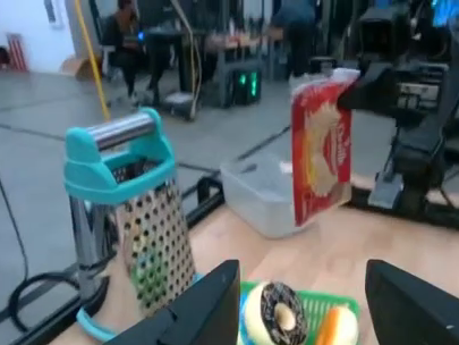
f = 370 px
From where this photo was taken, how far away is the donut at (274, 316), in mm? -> ~387 mm.
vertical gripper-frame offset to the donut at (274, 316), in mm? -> Down: 184 mm.
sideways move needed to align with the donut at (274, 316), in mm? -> Left: 4 mm.
